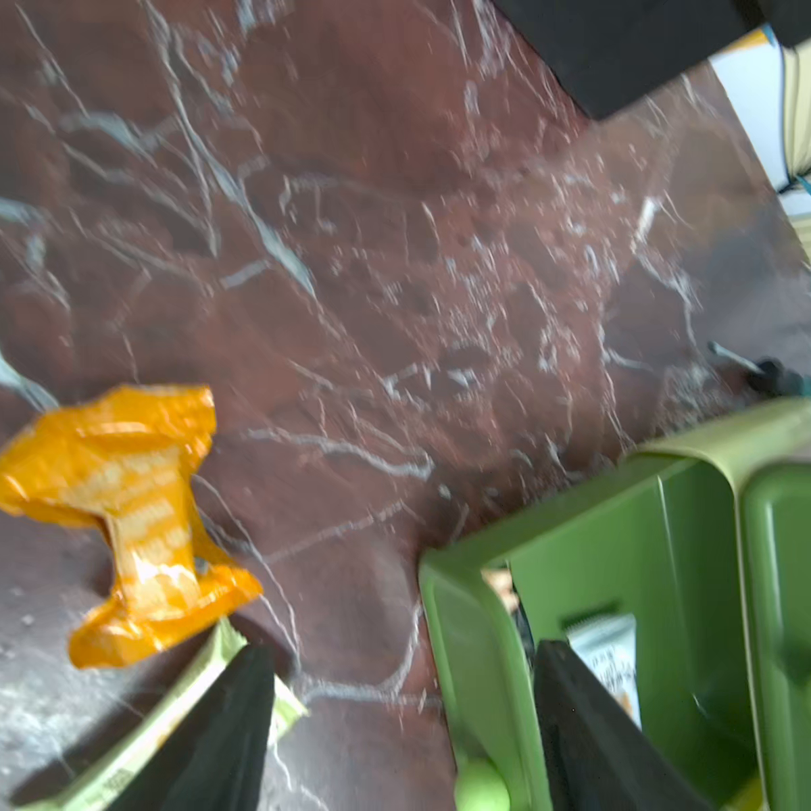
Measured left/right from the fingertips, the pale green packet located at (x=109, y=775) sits 9.8 cm left.
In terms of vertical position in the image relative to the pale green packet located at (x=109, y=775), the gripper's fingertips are further up.
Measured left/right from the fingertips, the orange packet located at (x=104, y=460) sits 9.7 cm left.
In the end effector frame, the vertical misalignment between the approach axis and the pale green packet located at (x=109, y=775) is 8.4 cm down.
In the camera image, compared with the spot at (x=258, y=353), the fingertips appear lower.
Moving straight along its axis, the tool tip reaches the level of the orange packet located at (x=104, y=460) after 6.2 cm.
